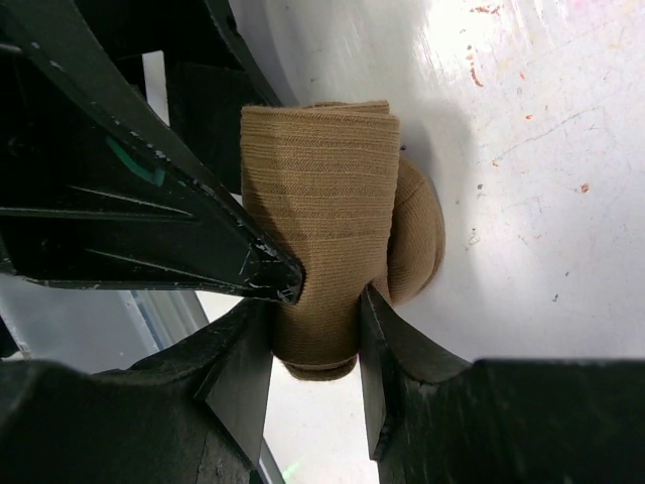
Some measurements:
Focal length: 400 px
In terms of distance to the camera, between the surface at x=594, y=205 and the surface at x=356, y=73 the larger belongs to the surface at x=356, y=73.
In terms of distance to the camera, between the surface at x=587, y=133 and the surface at x=453, y=172 the larger belongs to the surface at x=453, y=172.
In terms of distance to the camera, between the surface at x=184, y=147 and the surface at x=197, y=61 the larger belongs to the surface at x=197, y=61.
